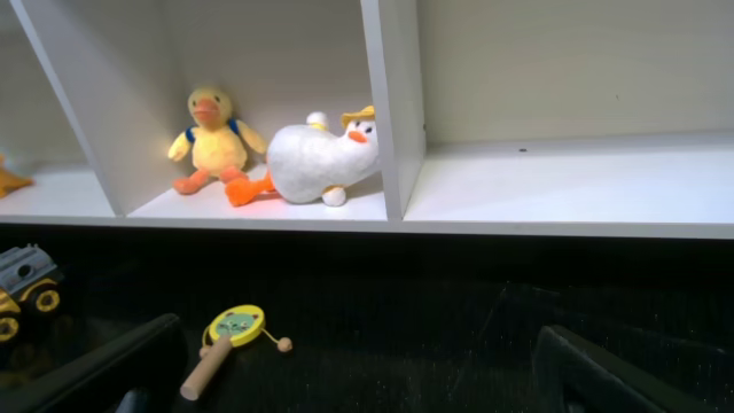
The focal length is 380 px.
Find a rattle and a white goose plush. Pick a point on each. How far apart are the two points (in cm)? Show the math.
Rattle: at (235, 327), depth: about 34.5 cm
White goose plush: at (319, 162), depth: about 34.7 cm
Difference in the image plane: about 17.0 cm
Depth difference = 34.7 - 34.5 = 0.2 cm
Straight-line distance = sqrt(difference in the image plane^2 + depth difference^2) = sqrt(17.0^2 + 0.2^2) = 17.0 cm
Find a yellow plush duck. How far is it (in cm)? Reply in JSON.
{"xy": [212, 137], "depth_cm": 45.6}
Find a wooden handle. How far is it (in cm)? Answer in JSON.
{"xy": [195, 384], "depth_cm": 28.7}
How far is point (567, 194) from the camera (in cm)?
32.6
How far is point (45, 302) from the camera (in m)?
0.42
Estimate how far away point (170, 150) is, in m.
0.47
